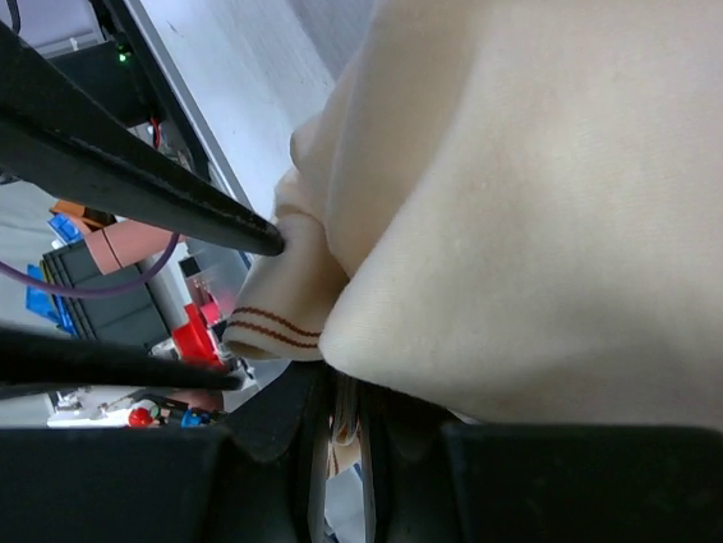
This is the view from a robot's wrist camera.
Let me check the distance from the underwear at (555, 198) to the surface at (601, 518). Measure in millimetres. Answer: About 44 millimetres
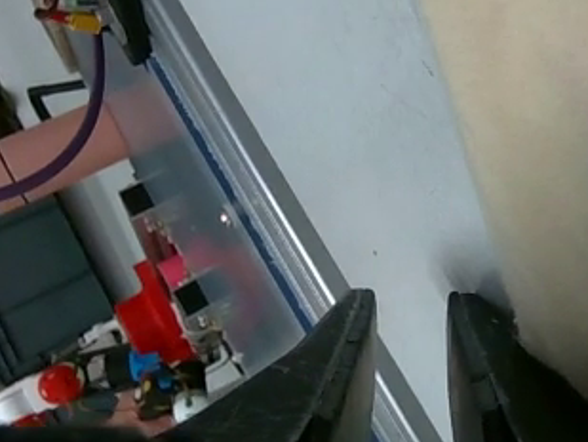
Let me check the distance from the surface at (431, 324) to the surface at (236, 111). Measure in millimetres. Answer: About 132 millimetres
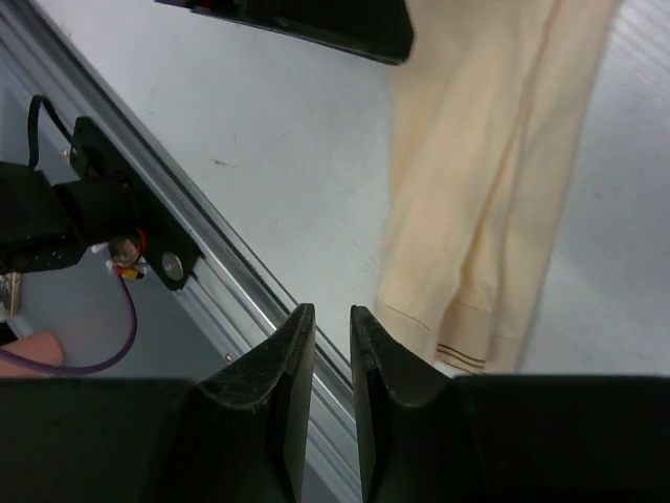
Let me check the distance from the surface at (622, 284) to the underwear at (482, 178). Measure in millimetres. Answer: About 88 millimetres
